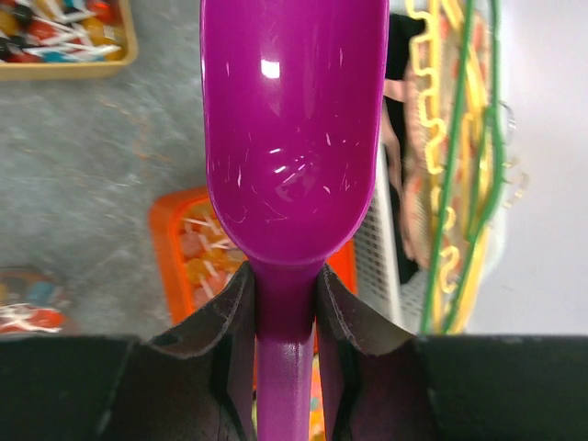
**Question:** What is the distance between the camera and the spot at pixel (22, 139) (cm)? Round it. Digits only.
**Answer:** 25

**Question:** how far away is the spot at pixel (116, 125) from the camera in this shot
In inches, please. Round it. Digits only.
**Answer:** 11

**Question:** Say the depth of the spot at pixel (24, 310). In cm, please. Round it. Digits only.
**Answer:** 22

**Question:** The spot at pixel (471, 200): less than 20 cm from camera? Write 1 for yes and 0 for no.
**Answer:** 0

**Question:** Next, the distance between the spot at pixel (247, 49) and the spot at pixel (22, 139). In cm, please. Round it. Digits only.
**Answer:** 21

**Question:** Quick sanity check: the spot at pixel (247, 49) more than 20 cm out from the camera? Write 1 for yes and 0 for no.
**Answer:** 0

